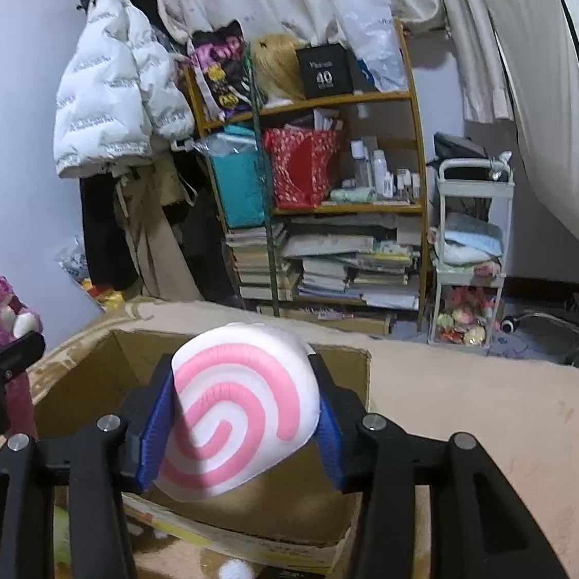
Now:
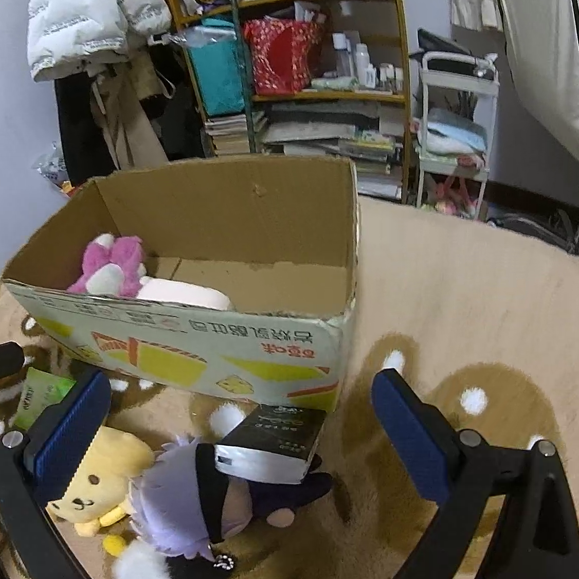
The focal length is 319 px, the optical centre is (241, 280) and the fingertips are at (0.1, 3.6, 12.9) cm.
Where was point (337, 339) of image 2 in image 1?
[331, 552]
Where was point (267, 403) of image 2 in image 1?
[271, 566]
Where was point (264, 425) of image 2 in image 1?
out of view
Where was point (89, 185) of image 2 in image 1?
[109, 336]
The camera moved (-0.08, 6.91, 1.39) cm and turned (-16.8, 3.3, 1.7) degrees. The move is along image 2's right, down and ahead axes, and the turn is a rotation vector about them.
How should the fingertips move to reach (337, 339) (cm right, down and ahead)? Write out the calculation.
Same point in image 1: (331, 552)
Lens distortion: too large to triangulate
Depth by eye ≈ 12.7 cm
Right of the camera ≈ 4.0 cm
Down from the camera ≈ 2.4 cm
From the fingertips = (right, down, depth) - fingertips = (4.0, 2.4, 12.7) - (0.1, 3.6, 12.9) = (3.9, -1.2, -0.2) cm
If I closed now, would that point be between the fingertips? maybe
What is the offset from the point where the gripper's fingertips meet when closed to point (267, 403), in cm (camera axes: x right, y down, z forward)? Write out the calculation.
Same point in image 1: (271, 566)
Lens distortion: too large to triangulate
Depth by eye ≈ 20.2 cm
Right of the camera ≈ 1.7 cm
Down from the camera ≈ 8.2 cm
From the fingertips = (right, down, depth) - fingertips = (1.7, 8.2, 20.2) - (0.1, 3.6, 12.9) = (1.6, 4.6, 7.3) cm
If I closed now, would that point be between the fingertips? no
